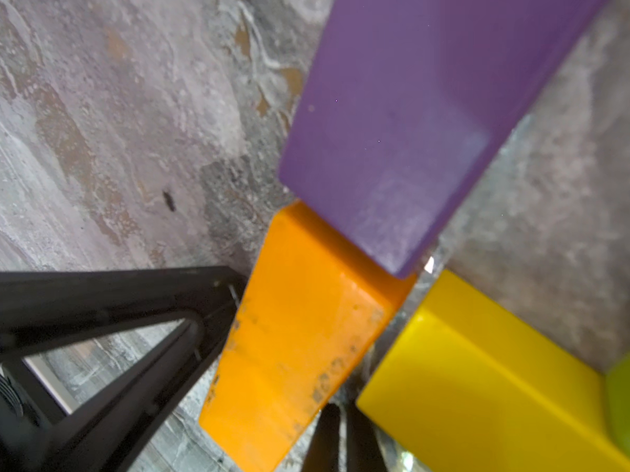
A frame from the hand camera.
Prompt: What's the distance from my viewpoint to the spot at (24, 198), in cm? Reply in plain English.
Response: The spot at (24, 198) appears at a camera distance of 17.5 centimeters.

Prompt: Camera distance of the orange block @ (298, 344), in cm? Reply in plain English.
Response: The orange block @ (298, 344) has a depth from the camera of 7.7 centimeters.

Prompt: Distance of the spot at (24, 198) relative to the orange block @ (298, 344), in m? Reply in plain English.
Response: The distance separating the orange block @ (298, 344) and the spot at (24, 198) is roughly 0.169 meters.

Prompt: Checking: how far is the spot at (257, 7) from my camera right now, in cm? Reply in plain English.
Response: Measured from the camera, the spot at (257, 7) is 7.0 centimeters away.

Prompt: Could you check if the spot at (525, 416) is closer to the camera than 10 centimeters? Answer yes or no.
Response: Yes

